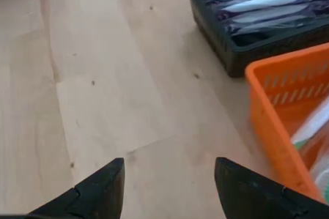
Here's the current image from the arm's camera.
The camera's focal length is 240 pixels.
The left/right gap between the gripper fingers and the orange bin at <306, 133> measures 9 centimeters to the right.
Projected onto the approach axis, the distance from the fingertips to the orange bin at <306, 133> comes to 5 centimeters.
